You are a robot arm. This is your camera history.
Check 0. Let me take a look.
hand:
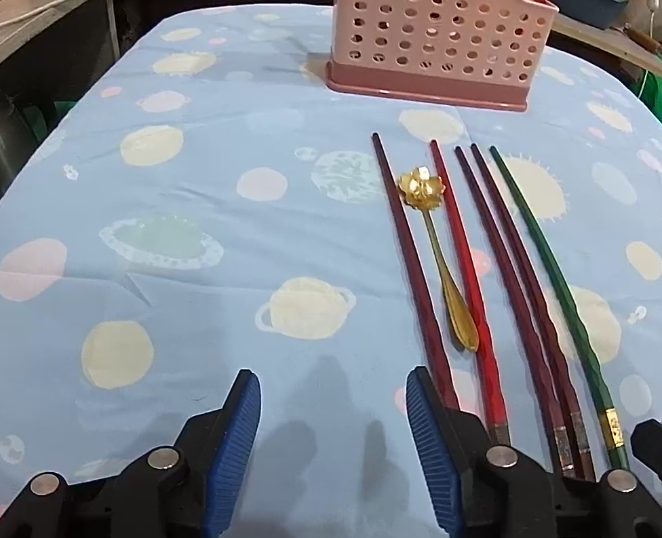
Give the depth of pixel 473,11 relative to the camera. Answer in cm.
26.2 cm
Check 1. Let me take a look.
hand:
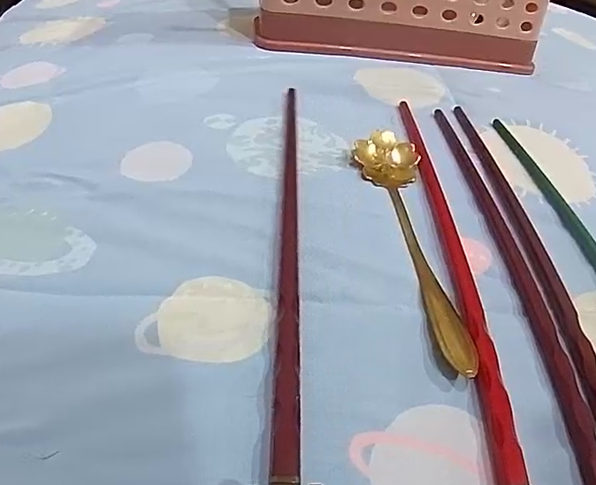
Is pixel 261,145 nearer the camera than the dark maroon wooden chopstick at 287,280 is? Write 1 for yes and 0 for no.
0
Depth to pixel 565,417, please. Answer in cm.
14.3 cm
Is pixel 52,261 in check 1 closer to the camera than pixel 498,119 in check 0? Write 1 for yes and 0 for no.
1
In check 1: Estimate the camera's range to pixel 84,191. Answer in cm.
20.3 cm
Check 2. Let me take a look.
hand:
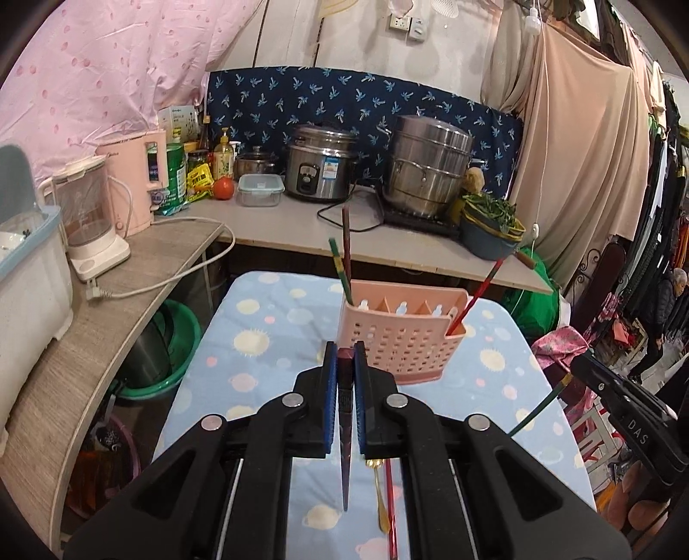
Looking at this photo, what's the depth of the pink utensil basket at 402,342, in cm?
33.6 cm
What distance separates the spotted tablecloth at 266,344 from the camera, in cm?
41.8 cm
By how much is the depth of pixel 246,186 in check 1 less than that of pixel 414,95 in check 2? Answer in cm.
67.7 cm
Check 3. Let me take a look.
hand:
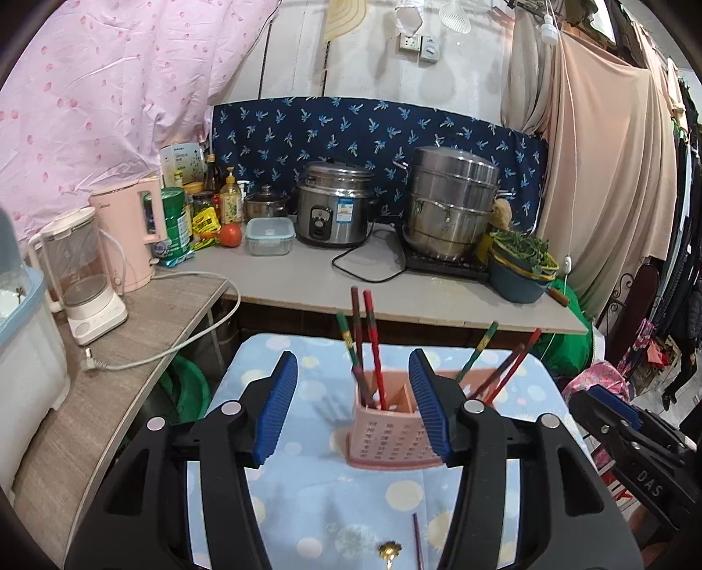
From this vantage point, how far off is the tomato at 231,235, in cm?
77.4 cm
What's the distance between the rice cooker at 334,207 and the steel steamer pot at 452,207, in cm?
34.2 cm
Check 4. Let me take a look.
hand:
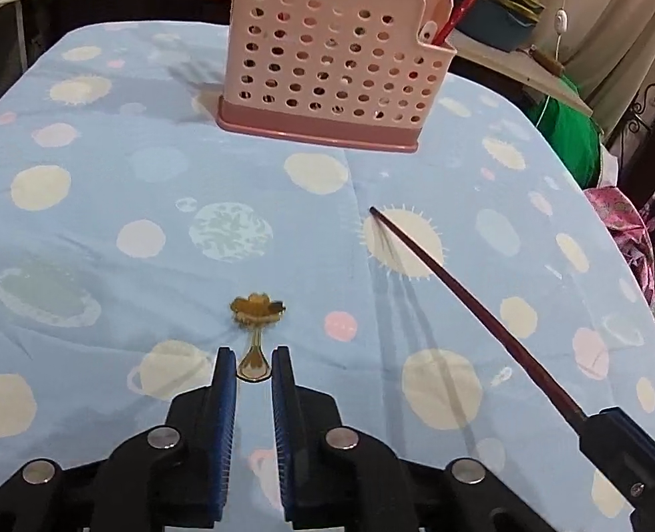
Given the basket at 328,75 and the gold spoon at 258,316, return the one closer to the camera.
The gold spoon
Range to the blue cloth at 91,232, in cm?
21.7 cm
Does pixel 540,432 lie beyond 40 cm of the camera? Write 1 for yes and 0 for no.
0
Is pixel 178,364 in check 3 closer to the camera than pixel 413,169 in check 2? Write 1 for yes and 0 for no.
1
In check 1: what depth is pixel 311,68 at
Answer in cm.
29.6 cm
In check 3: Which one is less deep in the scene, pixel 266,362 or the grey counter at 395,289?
Pixel 266,362
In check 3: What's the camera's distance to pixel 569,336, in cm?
73.0 cm
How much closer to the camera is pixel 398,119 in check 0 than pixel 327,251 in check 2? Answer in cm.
34.5 cm
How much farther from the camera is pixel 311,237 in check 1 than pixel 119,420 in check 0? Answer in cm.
4.5 cm
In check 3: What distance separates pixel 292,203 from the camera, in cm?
108.4 cm
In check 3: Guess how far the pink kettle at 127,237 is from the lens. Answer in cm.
43.5 cm
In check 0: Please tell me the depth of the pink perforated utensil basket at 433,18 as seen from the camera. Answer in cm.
27.1 cm
